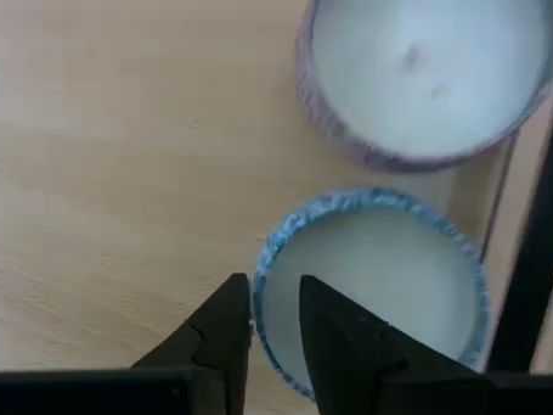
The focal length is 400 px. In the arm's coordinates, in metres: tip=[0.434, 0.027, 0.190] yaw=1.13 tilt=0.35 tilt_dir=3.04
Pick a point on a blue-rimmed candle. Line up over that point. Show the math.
Blue-rimmed candle: at (371, 292)
Going straight down, the gripper lands at: (276, 291)
Offset right in the picture ≈ 0.025 m
Offset up in the picture ≈ 0.000 m
Picture right, in the arm's axes = (cos(yaw), sin(yaw)) = (cos(1.13), sin(1.13)) = (0.427, 0.904)
Picture up, in the arm's axes = (-sin(yaw), cos(yaw)) = (-0.904, 0.427)
Move = offset right · picture right + offset up · picture up = 0.025 · (0.427, 0.904) + 0.000 · (-0.904, 0.427) = (0.011, 0.023) m
Goal = tip + move = (0.434, 0.027) + (0.011, 0.023) = (0.445, 0.050) m
Length of the move = √(0.011² + 0.023²) = 0.025 m
Already lined up (within 0.02 m)? 0.025 ≥ 0.02, so no
